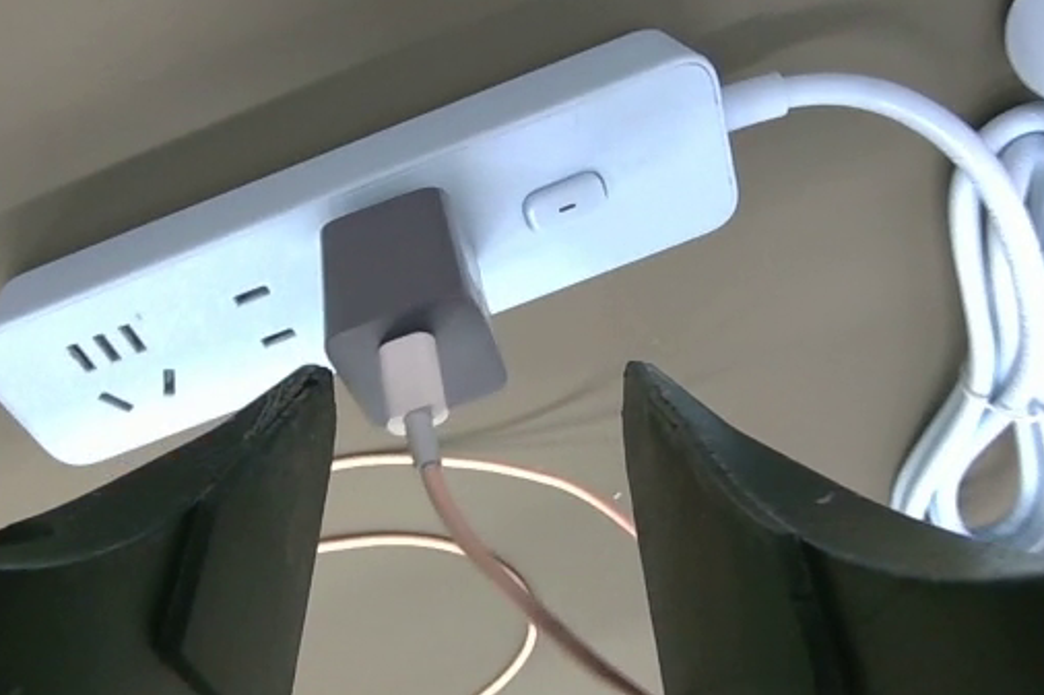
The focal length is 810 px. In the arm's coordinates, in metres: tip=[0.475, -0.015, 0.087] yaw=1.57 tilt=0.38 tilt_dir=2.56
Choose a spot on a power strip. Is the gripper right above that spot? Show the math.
Power strip: at (580, 166)
Where the gripper would land: (472, 372)
Gap right in the picture ≈ 0.031 m
Gap up in the picture ≈ 0.025 m
Picture right, in the arm's axes = (cos(yaw), sin(yaw)) = (cos(1.57), sin(1.57)) = (0.001, 1.000)
Picture up, in the arm's axes = (-sin(yaw), cos(yaw)) = (-1.000, 0.001)
Move = gap right × picture right + gap up × picture up = 0.031 × (0.001, 1.000) + 0.025 × (-1.000, 0.001) = (-0.025, 0.031) m
New position = tip + move = (0.475, -0.015) + (-0.025, 0.031) = (0.450, 0.016) m
Distance to move = √((-0.025)² + 0.031²) = 0.040 m
Lined up (within 0.02 m)? 0.040 ≥ 0.02, so no
